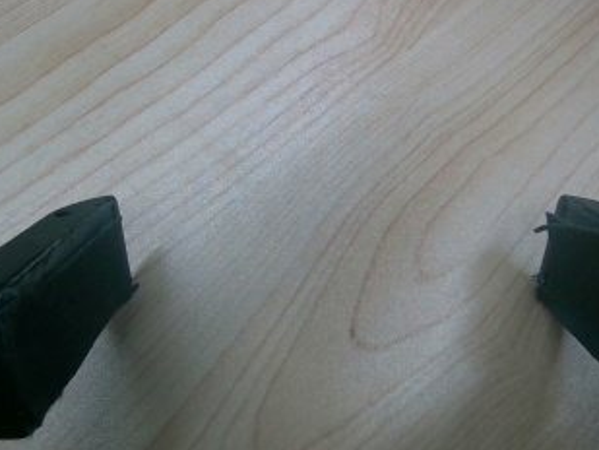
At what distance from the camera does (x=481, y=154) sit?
11.0 cm

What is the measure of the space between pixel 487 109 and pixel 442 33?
29 millimetres

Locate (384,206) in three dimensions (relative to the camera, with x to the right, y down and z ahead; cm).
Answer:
(2.1, -0.5, 10.4)

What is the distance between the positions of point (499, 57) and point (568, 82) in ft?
0.068

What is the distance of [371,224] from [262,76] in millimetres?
52

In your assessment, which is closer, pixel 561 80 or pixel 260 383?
pixel 260 383

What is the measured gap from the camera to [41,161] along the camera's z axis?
0.107m

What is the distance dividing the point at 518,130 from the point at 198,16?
9.8cm

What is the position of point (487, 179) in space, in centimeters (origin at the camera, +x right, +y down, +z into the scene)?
(4.8, -1.2, 10.7)

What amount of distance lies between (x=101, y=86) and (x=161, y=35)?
2.3 cm

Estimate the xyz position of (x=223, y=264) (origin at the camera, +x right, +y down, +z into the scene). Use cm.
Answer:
(-1.8, 0.9, 9.8)

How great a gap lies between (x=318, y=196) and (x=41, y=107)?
0.259ft

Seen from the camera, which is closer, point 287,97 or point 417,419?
point 417,419

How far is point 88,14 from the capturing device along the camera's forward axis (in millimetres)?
125

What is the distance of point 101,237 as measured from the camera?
0.245 ft

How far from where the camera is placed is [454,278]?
98mm

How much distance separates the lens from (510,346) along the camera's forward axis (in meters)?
0.092

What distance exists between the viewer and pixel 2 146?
0.355 ft

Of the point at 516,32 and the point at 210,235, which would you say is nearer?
the point at 210,235

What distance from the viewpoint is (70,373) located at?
6.7 cm

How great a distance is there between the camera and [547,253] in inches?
3.28
